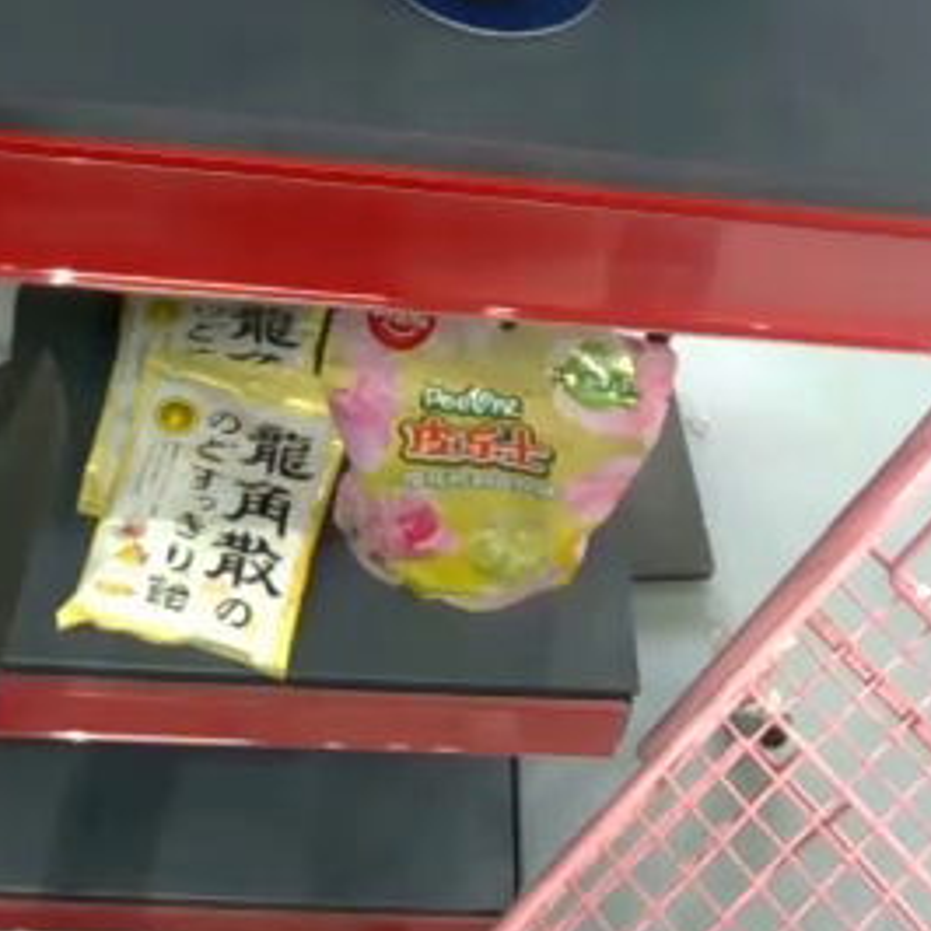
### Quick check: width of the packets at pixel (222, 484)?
It measures about 12.0 centimeters.

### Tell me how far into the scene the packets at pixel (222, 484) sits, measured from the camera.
67.7 centimeters from the camera.

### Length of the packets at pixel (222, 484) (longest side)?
Probably 17.1 centimeters.

